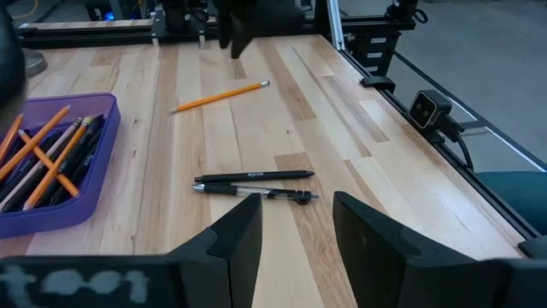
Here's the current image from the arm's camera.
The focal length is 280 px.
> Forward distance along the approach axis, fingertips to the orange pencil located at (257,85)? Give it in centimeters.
Approx. 42.9cm.
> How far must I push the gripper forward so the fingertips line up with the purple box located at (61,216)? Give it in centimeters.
Approx. 13.2cm.
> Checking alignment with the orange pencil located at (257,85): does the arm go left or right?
Left.
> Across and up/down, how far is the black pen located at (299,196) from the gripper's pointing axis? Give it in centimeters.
1.6cm right and 9.3cm down.
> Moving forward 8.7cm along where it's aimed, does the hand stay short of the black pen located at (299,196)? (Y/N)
Y.
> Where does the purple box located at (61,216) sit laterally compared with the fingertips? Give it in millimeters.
217mm left.
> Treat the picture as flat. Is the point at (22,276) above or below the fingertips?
Below.
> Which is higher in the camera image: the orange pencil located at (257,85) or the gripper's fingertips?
The orange pencil located at (257,85).
